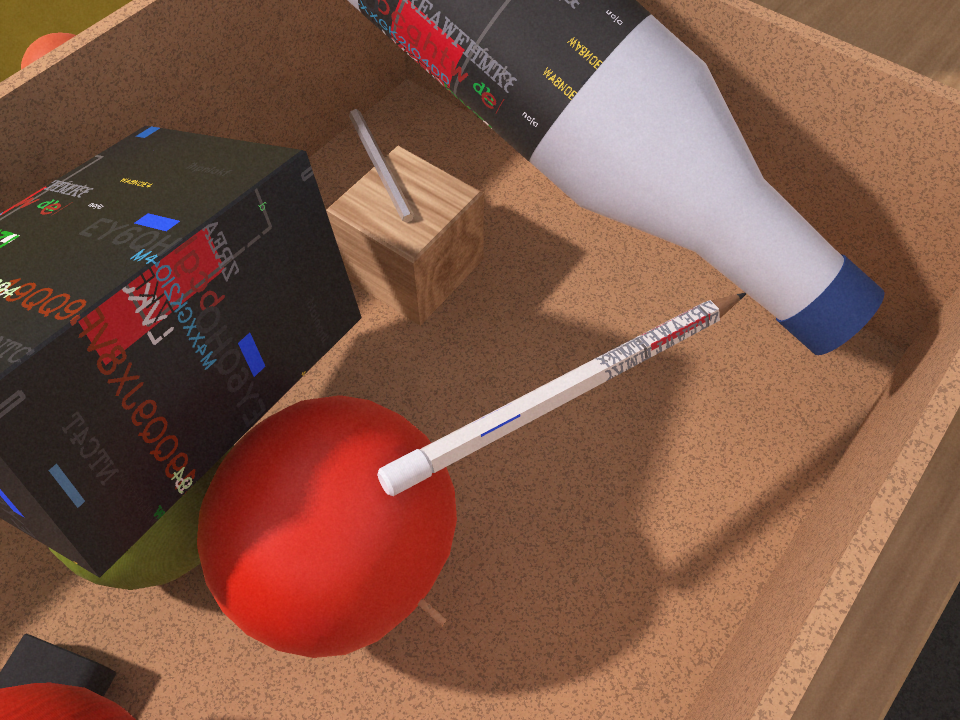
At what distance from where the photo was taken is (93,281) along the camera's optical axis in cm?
20.5

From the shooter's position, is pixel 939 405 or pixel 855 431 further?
pixel 855 431

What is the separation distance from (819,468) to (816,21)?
0.959 ft

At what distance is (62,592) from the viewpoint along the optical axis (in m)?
0.303

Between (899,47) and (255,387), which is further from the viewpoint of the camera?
(899,47)

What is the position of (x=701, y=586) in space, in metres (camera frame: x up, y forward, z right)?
(-0.084, 0.304, 0.082)

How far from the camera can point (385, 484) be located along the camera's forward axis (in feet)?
0.744

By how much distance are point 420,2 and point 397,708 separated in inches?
9.10

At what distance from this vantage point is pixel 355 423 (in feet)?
0.798

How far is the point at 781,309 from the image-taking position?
0.270 meters

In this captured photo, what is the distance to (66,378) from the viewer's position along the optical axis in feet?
0.638

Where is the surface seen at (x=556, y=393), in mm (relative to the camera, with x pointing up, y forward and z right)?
(-10, 246, 23)

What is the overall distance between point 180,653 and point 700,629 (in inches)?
7.33

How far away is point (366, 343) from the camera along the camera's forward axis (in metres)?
0.360

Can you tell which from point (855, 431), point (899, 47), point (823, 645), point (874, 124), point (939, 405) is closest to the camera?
point (823, 645)

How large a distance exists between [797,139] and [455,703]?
0.245m

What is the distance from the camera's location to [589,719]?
0.280m
